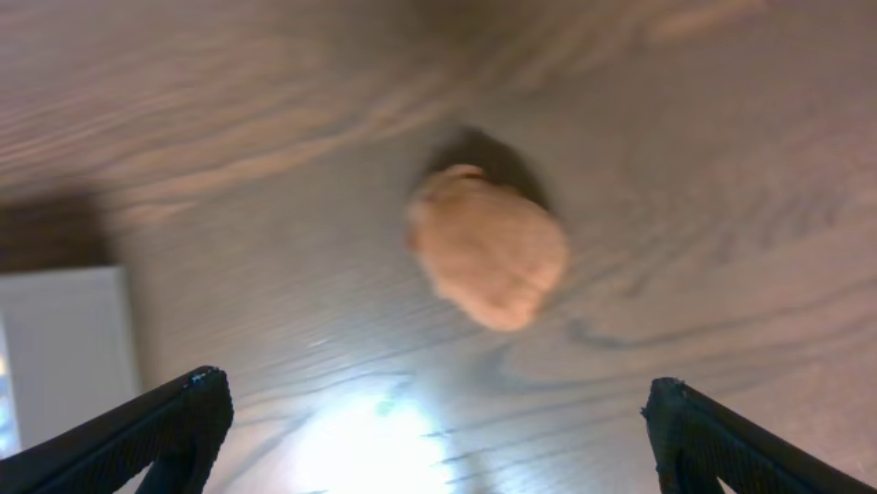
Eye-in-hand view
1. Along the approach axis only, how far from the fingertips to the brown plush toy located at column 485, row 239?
17cm
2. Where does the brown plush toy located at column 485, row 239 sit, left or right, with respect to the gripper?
Right
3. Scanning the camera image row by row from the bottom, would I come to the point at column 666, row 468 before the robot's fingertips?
Yes
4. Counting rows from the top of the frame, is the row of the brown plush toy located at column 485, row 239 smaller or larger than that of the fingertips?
Smaller
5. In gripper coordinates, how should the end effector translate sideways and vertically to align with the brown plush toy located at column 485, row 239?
3cm right and 3cm down
